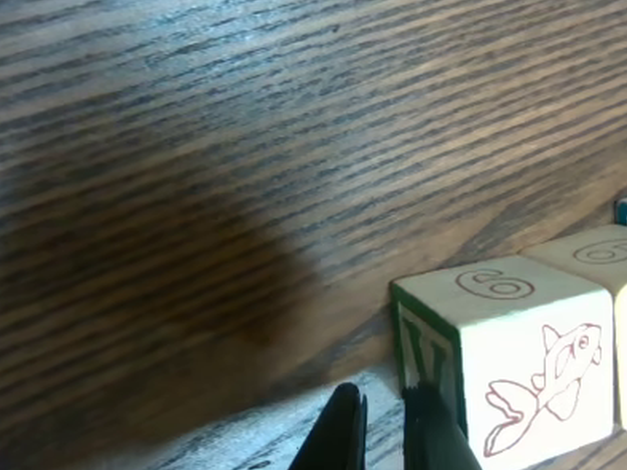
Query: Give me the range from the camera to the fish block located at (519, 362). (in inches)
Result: 3.2 in or so.
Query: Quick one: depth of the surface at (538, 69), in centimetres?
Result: I'd say 10.5 cm.
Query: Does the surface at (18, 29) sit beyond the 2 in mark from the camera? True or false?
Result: True.
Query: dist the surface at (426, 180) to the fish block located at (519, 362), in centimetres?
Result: About 4.0 cm, straight-line.
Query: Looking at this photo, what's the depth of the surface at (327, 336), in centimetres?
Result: Maybe 10.6 cm.
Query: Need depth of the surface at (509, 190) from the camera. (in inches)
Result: About 4.3 in.
